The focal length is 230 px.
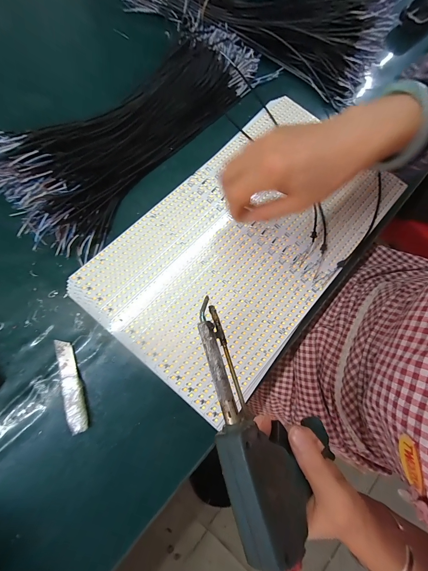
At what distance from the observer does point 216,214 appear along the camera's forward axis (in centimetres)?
31.1

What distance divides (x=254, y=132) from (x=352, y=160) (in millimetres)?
220

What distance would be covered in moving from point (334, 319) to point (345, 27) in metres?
0.48

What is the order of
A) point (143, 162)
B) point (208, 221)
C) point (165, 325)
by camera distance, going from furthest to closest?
point (143, 162), point (208, 221), point (165, 325)

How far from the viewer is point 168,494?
30.2cm

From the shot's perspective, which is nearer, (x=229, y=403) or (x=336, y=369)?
(x=229, y=403)

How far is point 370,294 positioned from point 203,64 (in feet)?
1.48

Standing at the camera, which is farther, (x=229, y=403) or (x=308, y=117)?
(x=308, y=117)

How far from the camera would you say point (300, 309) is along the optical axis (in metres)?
0.29

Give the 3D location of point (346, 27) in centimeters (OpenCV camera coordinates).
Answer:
(21.9, -42.7, 38.8)

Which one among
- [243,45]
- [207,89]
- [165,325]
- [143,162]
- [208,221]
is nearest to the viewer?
[165,325]

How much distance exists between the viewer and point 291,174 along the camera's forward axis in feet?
0.61

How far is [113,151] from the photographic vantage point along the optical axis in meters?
0.32

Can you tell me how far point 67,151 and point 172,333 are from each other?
261 mm

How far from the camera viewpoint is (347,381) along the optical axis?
1.098 feet

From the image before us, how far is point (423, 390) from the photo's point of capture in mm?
185

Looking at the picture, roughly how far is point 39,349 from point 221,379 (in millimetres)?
235

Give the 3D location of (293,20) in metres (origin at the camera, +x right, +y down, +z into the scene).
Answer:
(0.137, -0.456, 0.403)

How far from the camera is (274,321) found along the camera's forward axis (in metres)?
0.28

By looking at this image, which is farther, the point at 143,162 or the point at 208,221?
the point at 143,162

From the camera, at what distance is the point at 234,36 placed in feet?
1.37

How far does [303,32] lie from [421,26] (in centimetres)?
26.7

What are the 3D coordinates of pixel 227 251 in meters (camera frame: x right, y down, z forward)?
(0.017, -0.044, 0.299)
